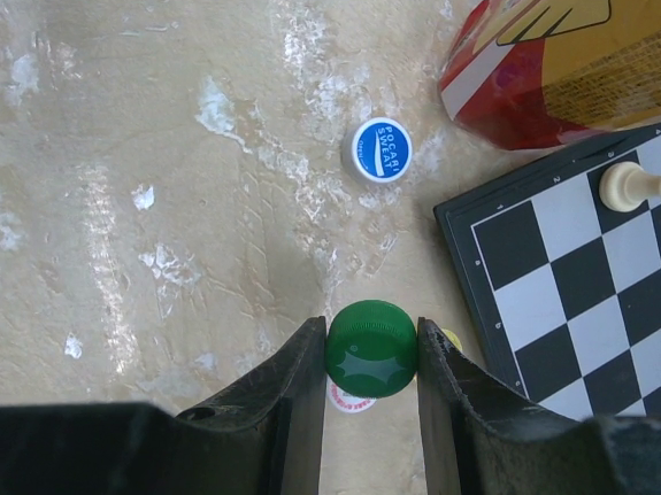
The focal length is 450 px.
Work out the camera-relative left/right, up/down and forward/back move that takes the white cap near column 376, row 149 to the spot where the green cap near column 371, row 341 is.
0.1 centimetres left, 7.5 centimetres down, 7.1 centimetres back

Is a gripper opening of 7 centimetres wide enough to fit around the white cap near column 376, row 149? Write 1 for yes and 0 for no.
1

